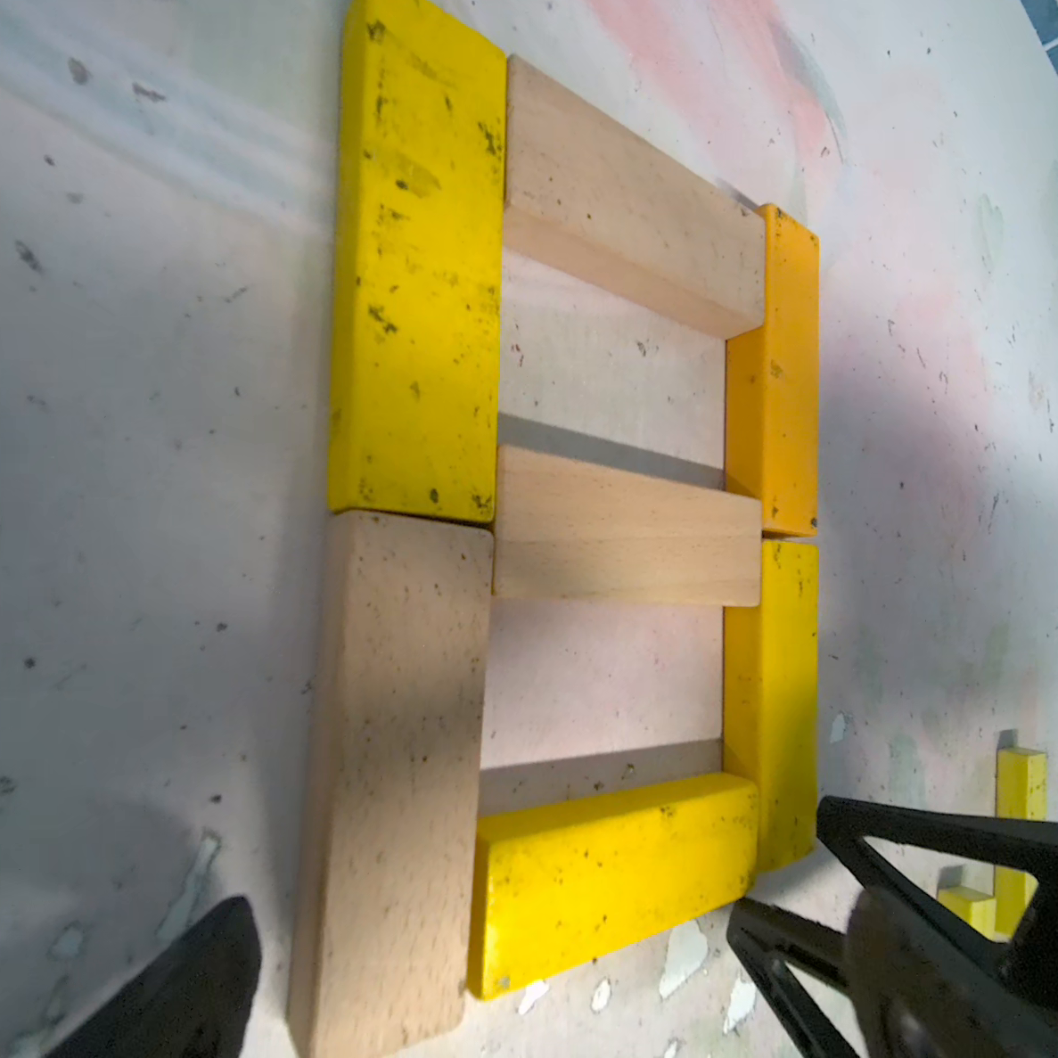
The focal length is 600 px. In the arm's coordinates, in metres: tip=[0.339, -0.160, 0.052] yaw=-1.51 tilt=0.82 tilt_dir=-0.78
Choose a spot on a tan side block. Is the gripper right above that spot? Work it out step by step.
Tan side block: pixel (396, 725)
Spot straight below the gripper: (470, 847)
Offset right in the image ≈ -0.016 m
Offset up in the image ≈ 0.023 m
Image right, in the arm's axes = (cos(yaw), sin(yaw)) = (cos(-1.51), sin(-1.51)) = (0.061, -0.998)
Image up, in the arm's axes = (-sin(yaw), cos(yaw)) = (0.998, 0.061)
Move = offset right × image right + offset up × image up = -0.016 × (0.061, -0.998) + 0.023 × (0.998, 0.061) = (0.022, 0.017) m
Target = tip + move = (0.339, -0.160) + (0.022, 0.017) = (0.361, -0.143) m
Length of the move = √(0.022² + 0.017²) = 0.028 m
Lined up (within 0.02 m)? 0.028 ≥ 0.02, so no
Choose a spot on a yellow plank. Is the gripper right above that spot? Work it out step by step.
Yellow plank: pixel (770, 669)
Spot straight below the gripper: (470, 847)
Offset right in the image ≈ 0.099 m
Offset up in the image ≈ 0.023 m
Image right, in the arm's axes = (cos(yaw), sin(yaw)) = (cos(-1.51), sin(-1.51)) = (0.061, -0.998)
Image up, in the arm's axes = (-sin(yaw), cos(yaw)) = (0.998, 0.061)
Move = offset right × image right + offset up × image up = 0.099 × (0.061, -0.998) + 0.023 × (0.998, 0.061) = (0.029, -0.097) m
Target = tip + move = (0.339, -0.160) + (0.029, -0.097) = (0.368, -0.257) m
Length of the move = √(0.029² + (-0.097)²) = 0.101 m
Lined up (within 0.02 m)? 0.101 ≥ 0.02, so no
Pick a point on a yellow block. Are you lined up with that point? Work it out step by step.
Yellow block: pixel (414, 417)
Spot straight below the gripper: (470, 847)
Offset right in the image ≈ -0.012 m
Offset up in the image ≈ 0.075 m
Image right, in the arm's axes = (cos(yaw), sin(yaw)) = (cos(-1.51), sin(-1.51)) = (0.061, -0.998)
Image up, in the arm's axes = (-sin(yaw), cos(yaw)) = (0.998, 0.061)
Move = offset right × image right + offset up × image up = -0.012 × (0.061, -0.998) + 0.075 × (0.998, 0.061) = (0.074, 0.017) m
Target = tip + move = (0.339, -0.160) + (0.074, 0.017) = (0.413, -0.143) m
Length of the move = √(0.074² + 0.017²) = 0.076 m
Lined up (within 0.02 m)? 0.076 ≥ 0.02, so no
